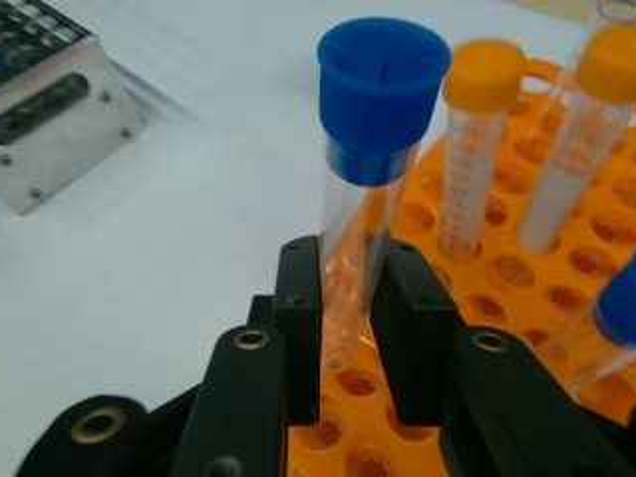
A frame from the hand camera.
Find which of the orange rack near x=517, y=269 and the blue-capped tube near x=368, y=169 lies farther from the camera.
The orange rack.
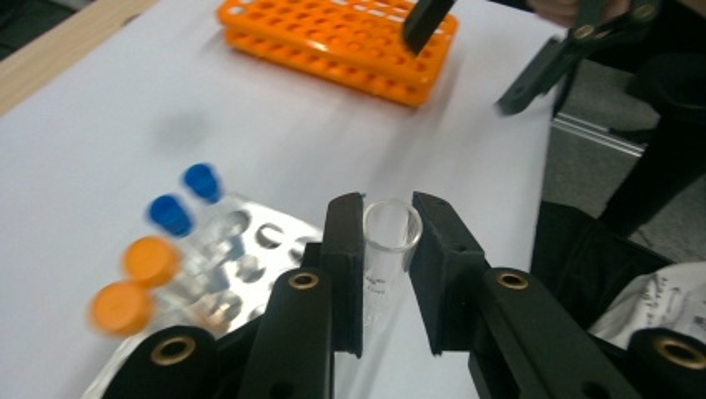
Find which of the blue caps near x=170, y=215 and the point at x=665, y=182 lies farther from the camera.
The point at x=665, y=182.
